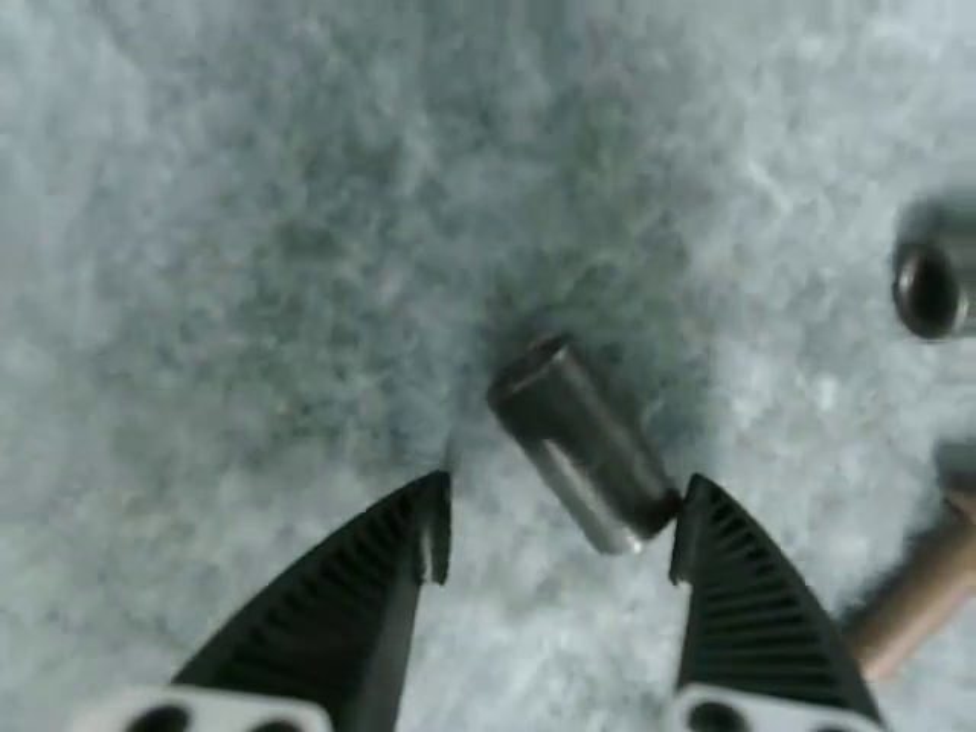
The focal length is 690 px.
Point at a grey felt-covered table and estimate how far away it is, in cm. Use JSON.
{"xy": [231, 229], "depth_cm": 11.8}
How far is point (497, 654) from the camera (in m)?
0.129
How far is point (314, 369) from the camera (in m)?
0.121
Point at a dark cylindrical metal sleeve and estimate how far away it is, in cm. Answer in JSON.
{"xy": [583, 443], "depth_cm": 11.4}
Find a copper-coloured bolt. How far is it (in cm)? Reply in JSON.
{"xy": [915, 603], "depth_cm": 13.3}
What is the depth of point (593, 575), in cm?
12.9
